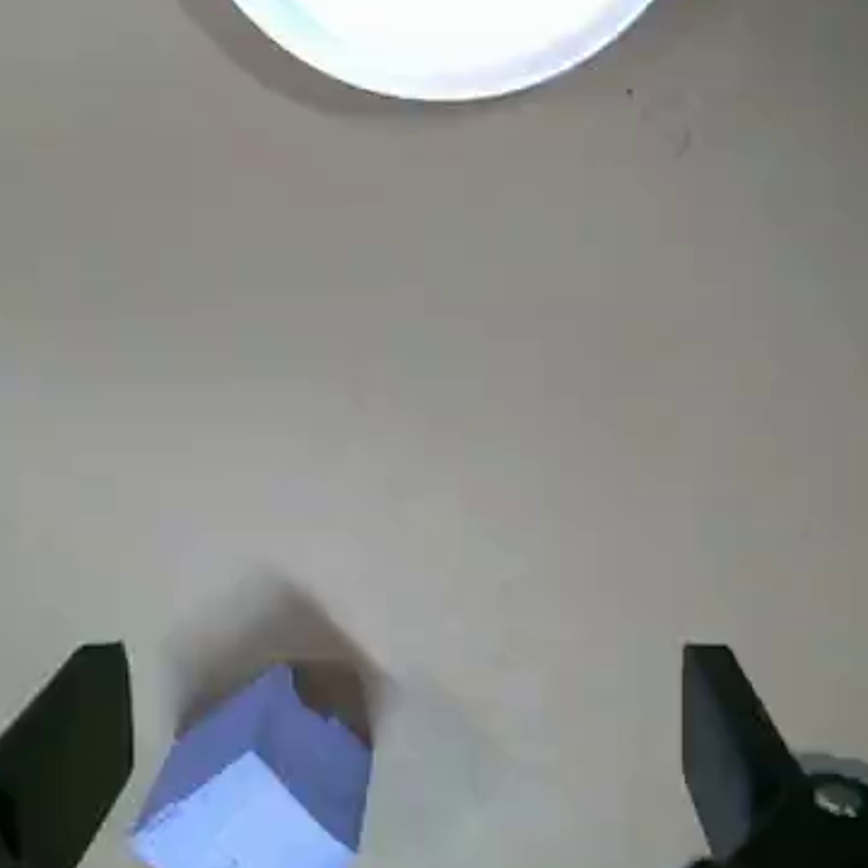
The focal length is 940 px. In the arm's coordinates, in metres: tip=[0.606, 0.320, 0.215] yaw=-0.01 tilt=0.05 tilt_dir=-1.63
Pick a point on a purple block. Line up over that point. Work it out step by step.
Purple block: at (249, 799)
Spot straight below the gripper: (447, 379)
Offset right in the image ≈ -0.068 m
Offset up in the image ≈ -0.134 m
Image right, in the arm's axes = (cos(yaw), sin(yaw)) = (cos(-0.01), sin(-0.01)) = (1.000, -0.010)
Image up, in the arm's axes = (-sin(yaw), cos(yaw)) = (0.010, 1.000)
Move = offset right × image right + offset up × image up = -0.068 × (1.000, -0.010) + (-0.134) × (0.010, 1.000) = (-0.069, -0.133) m
New position = tip + move = (0.606, 0.320) + (-0.069, -0.133) = (0.537, 0.187) m
Length of the move = √((-0.069)² + (-0.133)²) = 0.150 m
Lined up to begin with (within 0.02 m)? 0.150 ≥ 0.02, so no
